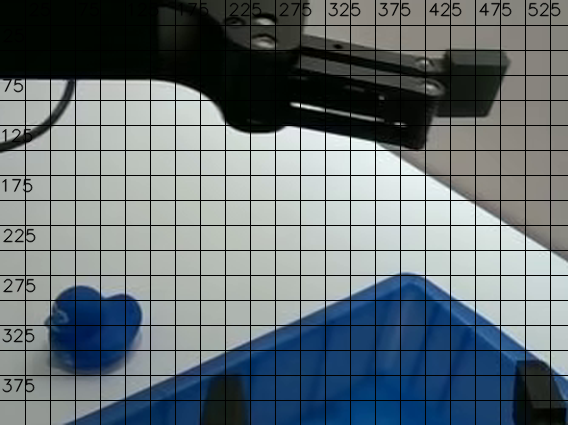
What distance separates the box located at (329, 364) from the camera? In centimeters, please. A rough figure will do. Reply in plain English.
Close to 35cm.
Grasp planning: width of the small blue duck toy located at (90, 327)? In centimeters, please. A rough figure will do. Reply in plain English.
Something like 5cm.
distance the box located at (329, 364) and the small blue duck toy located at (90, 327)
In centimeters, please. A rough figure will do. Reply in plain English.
roughly 13cm
